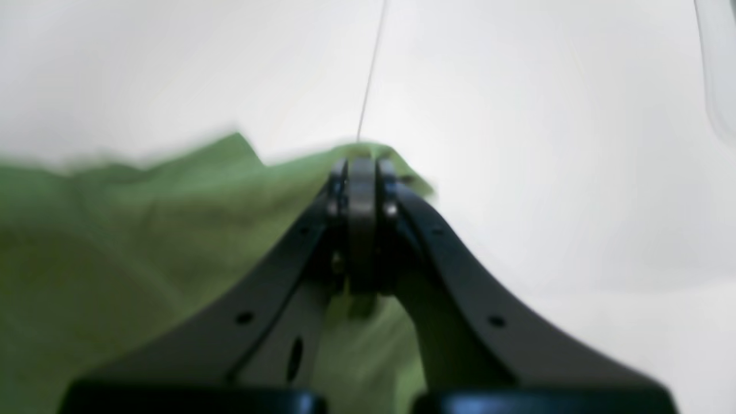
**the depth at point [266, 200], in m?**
0.187 metres

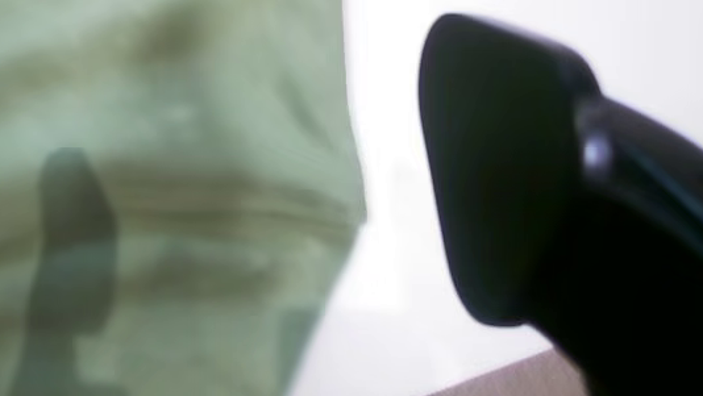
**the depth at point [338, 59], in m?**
0.217 metres

